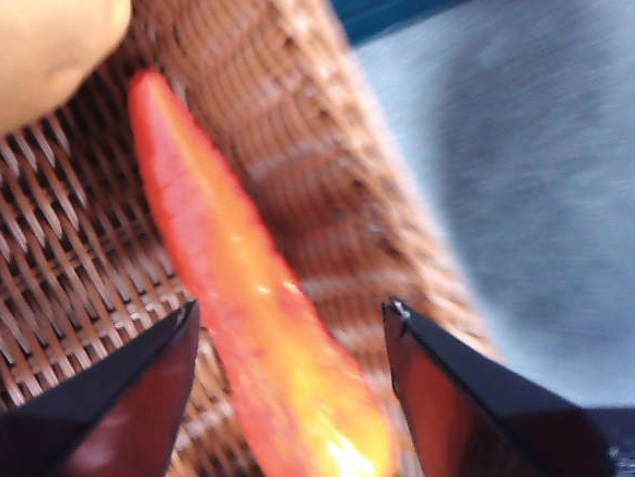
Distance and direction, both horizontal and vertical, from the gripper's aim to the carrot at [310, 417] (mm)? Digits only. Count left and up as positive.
[-5, -32]
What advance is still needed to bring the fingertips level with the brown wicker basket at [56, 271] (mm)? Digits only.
32
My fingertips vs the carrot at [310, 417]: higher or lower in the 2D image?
higher
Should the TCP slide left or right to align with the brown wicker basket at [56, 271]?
left
